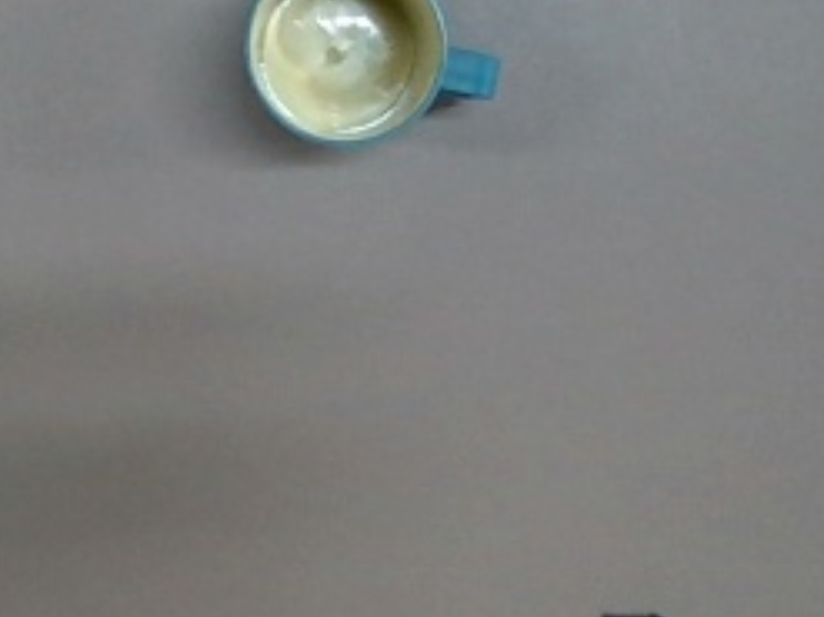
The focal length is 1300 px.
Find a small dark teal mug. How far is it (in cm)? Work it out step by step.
Pixel: (348, 51)
Endpoints: (249, 82), (438, 9)
Size in the image = sqrt((438 - 249)**2 + (82 - 9)**2) = 203 px
True size ~ 8.9 cm
Depth = focal length * true size / size in the image = 1300 * 8.9 / 203 = 57.0 cm
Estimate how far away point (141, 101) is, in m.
0.619
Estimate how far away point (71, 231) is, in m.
0.623
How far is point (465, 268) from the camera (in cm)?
62.6
